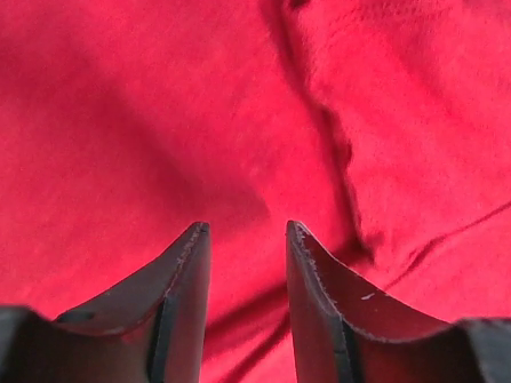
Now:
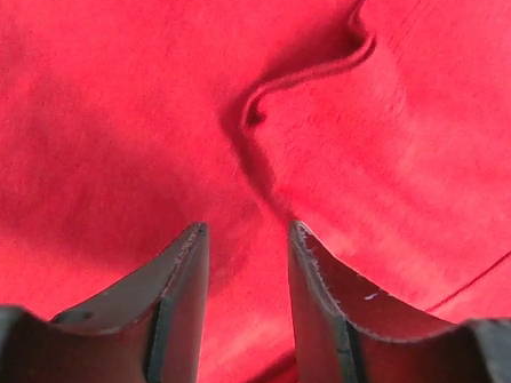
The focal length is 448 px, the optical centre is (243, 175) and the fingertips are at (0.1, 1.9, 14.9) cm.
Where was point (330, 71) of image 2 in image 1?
out of view
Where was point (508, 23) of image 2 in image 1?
out of view
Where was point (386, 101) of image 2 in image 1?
out of view
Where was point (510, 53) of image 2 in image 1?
out of view
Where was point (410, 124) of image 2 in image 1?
[463, 17]
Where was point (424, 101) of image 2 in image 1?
out of view
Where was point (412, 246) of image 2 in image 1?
[448, 161]
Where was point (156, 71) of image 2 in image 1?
out of view
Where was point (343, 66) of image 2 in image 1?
out of view
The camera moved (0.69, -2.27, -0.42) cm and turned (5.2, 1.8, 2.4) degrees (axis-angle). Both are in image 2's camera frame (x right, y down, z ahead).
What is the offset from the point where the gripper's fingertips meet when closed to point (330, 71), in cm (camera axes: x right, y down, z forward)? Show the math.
In image 1: out of view, so can't triangulate
Estimated depth ≈ 14.4 cm
Right of the camera = (x - centre x) × depth / focal length = (330 - 243) × 14.4 / 448 = 2.8 cm
Down from the camera = (y - centre y) × depth / focal length = (71 - 175) × 14.4 / 448 = -3.3 cm
From the fingertips = (right, down, depth) - fingertips = (2.8, -3.3, 14.4) - (0.1, 1.9, 14.9) = (2.7, -5.2, -0.5) cm
Would closing now pinch that exact spot? no
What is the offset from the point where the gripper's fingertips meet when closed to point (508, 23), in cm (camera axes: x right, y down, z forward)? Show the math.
In image 1: out of view, so can't triangulate
Estimated depth ≈ 17.2 cm
Right of the camera = (x - centre x) × depth / focal length = (508 - 243) × 17.2 / 448 = 10.2 cm
Down from the camera = (y - centre y) × depth / focal length = (23 - 175) × 17.2 / 448 = -5.8 cm
From the fingertips = (right, down, depth) - fingertips = (10.2, -5.8, 17.2) - (0.1, 1.9, 14.9) = (10.1, -7.7, 2.3) cm
Would closing now pinch that exact spot? no
